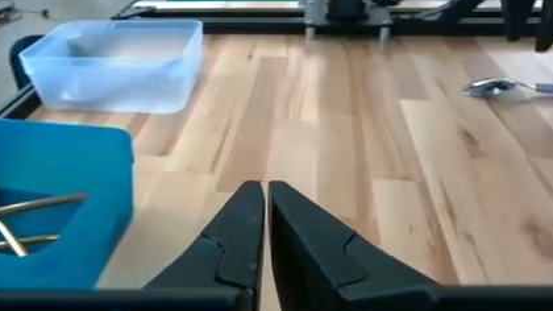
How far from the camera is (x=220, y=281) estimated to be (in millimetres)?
59

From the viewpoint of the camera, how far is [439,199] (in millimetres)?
351

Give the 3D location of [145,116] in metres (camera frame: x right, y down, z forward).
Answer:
(-0.144, -0.043, 0.455)

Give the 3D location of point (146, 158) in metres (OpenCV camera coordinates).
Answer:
(-0.122, 0.003, 0.391)

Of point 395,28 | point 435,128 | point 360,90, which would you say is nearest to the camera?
point 435,128

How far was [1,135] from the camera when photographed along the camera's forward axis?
1.081ft

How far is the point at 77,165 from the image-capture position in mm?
342

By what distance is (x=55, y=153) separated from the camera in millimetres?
337

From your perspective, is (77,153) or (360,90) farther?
(360,90)

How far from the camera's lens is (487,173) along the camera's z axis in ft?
1.24

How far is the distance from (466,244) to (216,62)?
1.259 ft

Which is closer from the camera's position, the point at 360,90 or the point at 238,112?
the point at 238,112

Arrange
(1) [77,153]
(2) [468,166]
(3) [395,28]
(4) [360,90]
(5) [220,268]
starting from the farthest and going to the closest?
(3) [395,28] > (4) [360,90] > (2) [468,166] > (1) [77,153] > (5) [220,268]

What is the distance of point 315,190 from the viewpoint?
0.36 metres

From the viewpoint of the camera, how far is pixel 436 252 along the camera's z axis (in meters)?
0.31

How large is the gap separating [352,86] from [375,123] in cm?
8.4

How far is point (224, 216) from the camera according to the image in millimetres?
82

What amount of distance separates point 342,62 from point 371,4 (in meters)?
0.17

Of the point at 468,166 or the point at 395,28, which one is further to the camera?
the point at 395,28

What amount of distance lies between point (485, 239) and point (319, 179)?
126 mm

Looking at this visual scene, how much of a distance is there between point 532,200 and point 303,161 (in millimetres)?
178

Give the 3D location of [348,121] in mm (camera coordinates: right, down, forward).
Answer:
(72, -35, 446)

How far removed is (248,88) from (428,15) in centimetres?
31.7
